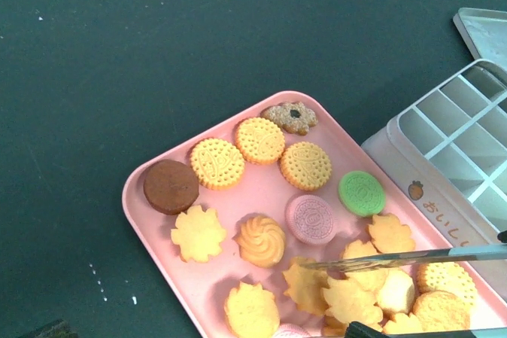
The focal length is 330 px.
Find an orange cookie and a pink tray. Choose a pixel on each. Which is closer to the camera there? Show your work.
Orange cookie: at (259, 136), depth ~ 30.2 cm
Pink tray: at (201, 283), depth ~ 24.5 cm
Depths: 24.5 < 30.2
Answer: pink tray
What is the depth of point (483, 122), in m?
0.33
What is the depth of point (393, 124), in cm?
28.5
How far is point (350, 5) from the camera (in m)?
0.44
